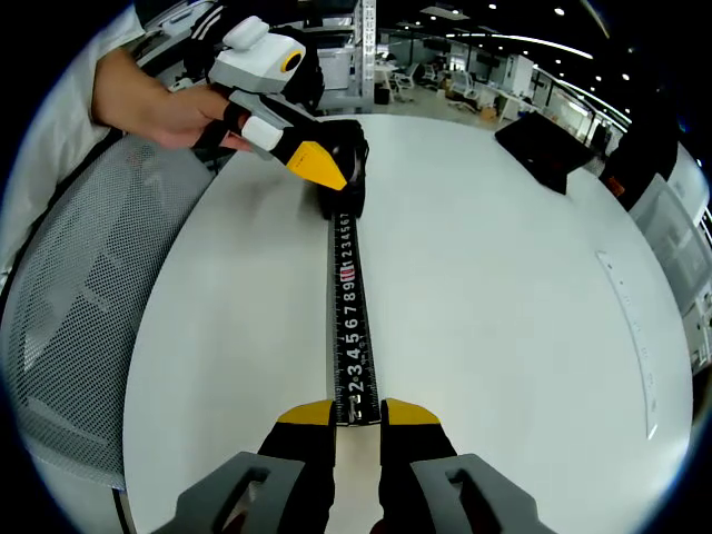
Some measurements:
(1) Is pixel <480, 318> at less than 200 millimeters from the camera?
A) Yes
B) No
Solution: A)
(2) Estimate the distance from the camera to pixel <250, 373>.
A) 88 millimeters
B) 139 millimeters
Solution: B)
(3) Is pixel <354, 486> in front of pixel <493, 190>, as seen from the camera?
A) No
B) Yes
Solution: B)
(4) What depth does the camera see pixel <464, 239> at?
A) 349 millimeters
B) 210 millimeters
Solution: B)
(5) Distance of pixel <488, 386> from the lens?
A) 135 millimeters
B) 96 millimeters
Solution: A)
